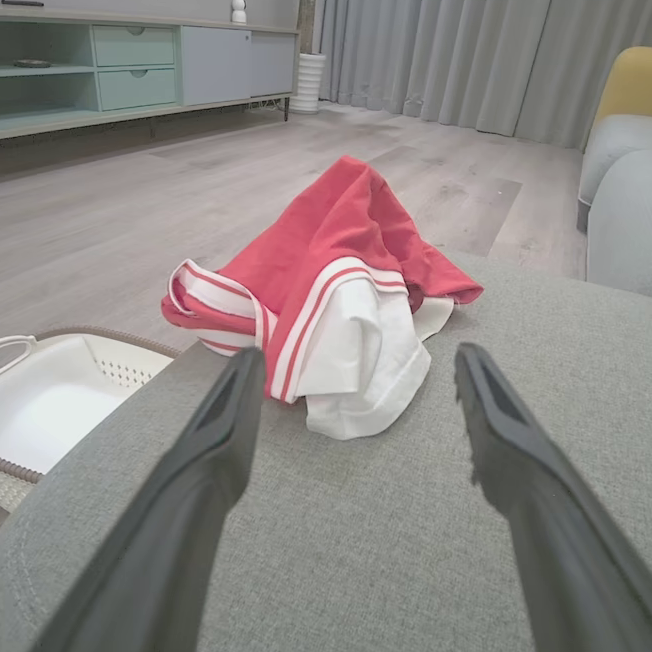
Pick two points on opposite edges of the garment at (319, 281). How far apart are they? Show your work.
Physical span ~ 14.2 cm
Endpoints: (259, 236), (428, 365)
Apparent span = sqrt((428 - 259)**2 + (365 - 236)**2) = 213 px
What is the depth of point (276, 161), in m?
2.185
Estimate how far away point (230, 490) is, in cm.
8.2
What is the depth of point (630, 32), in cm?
311.3
